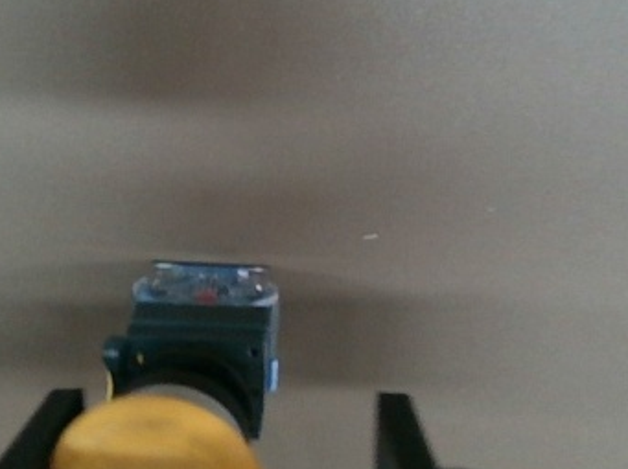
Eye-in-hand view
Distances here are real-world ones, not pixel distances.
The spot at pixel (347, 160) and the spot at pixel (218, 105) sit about 3.6 cm from each other.
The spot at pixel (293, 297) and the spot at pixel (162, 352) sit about 5.1 cm from each other.
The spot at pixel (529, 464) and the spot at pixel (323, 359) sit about 7.2 cm from each other.
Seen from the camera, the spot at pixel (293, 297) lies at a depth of 19.7 cm.
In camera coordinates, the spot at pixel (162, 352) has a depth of 15.5 cm.
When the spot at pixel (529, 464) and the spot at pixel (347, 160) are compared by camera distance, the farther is the spot at pixel (529, 464).
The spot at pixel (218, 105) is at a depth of 17.8 cm.
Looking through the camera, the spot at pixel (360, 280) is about 19.7 cm away.
